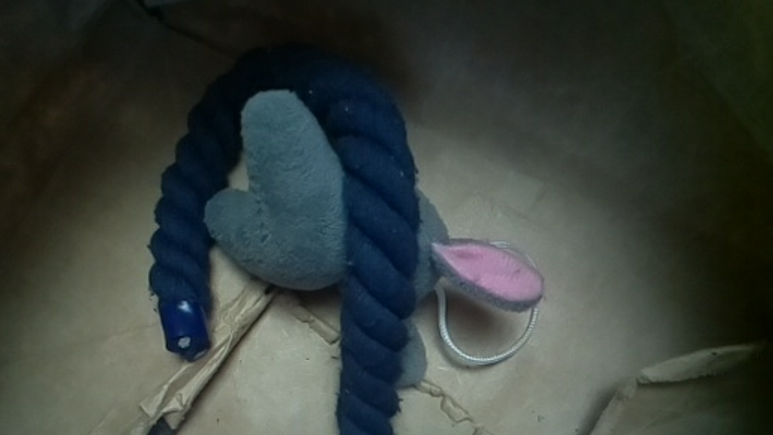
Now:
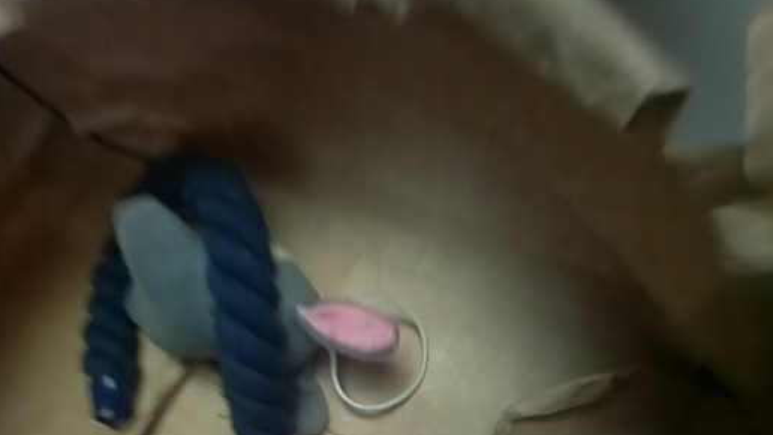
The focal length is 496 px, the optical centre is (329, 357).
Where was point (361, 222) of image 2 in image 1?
[476, 155]
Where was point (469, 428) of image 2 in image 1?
[574, 388]
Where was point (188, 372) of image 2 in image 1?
[269, 302]
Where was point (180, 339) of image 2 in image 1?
[293, 264]
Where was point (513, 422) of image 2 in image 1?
[638, 387]
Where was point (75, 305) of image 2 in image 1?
[129, 213]
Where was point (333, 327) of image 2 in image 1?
[474, 270]
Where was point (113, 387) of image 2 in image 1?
[189, 312]
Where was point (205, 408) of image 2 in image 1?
[287, 344]
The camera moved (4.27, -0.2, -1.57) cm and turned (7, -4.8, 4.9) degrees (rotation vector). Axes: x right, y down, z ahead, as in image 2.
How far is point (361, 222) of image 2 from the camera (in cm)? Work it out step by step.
In image 1: (476, 155)
Lens distortion: small
With the camera's turn undone = (476, 155) rotated by (-7, 4.8, -4.9) degrees = (500, 205)
Parallax in x = 500 - 361 = 139 px
Pixels from centre = 500 - 329 = 171 px
Depth = (focal length * move right - pixels from centre * move ahead) / parallax = (496 * 4.27 - 171 * (-1.57)) / 139 = (2117.92 - (-268.47)) / 139 = 2386.39 / 139 = 17.2 cm
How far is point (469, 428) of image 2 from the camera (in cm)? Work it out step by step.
In image 1: (574, 388)
Lens distortion: small
With the camera's turn undone = (574, 388) rotated by (-7, 4.8, -4.9) degrees = (636, 428)
Parallax in x = 636 - 469 = 167 px
Pixels from centre = 636 - 329 = 307 px
Depth = (focal length * move right - pixels from centre * move ahead) / parallax = (496 * 4.27 - 307 * (-1.57)) / 167 = (2117.92 - (-481.99)) / 167 = 2599.91 / 167 = 15.6 cm
